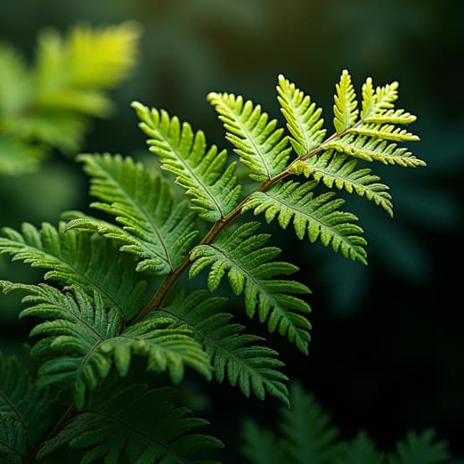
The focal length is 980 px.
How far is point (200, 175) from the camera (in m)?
0.340
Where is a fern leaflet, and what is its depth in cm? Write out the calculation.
Location: (134, 428)
Endpoints: (47, 441), (222, 444)
Size in the image = √((222 − 47)² + (444 − 441)²) = 175 px
Physical size ≈ 5.8 cm
Depth = focal length × physical size / size in the image = 980 × 5.8 / 175 = 32.5 cm
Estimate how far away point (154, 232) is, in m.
0.345
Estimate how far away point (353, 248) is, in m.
0.306
